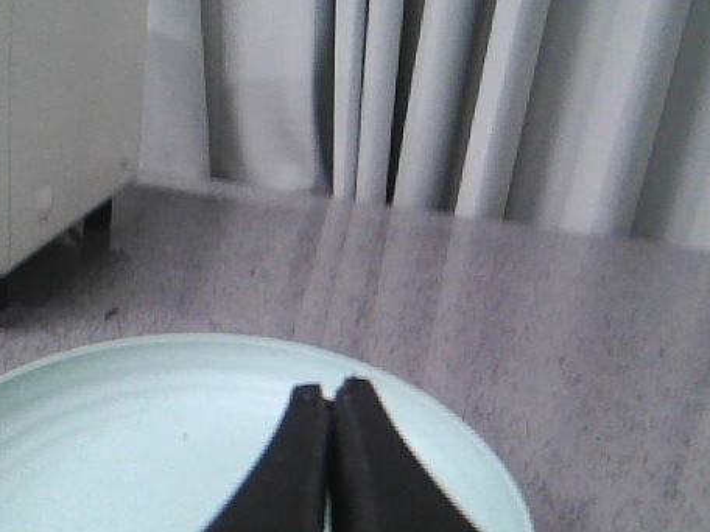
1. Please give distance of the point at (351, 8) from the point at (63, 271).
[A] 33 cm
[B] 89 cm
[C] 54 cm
A
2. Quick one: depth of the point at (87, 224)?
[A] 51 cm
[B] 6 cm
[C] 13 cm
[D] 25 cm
A
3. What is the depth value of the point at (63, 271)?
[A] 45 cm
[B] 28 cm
A
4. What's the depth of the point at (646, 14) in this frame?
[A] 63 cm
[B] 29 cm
A
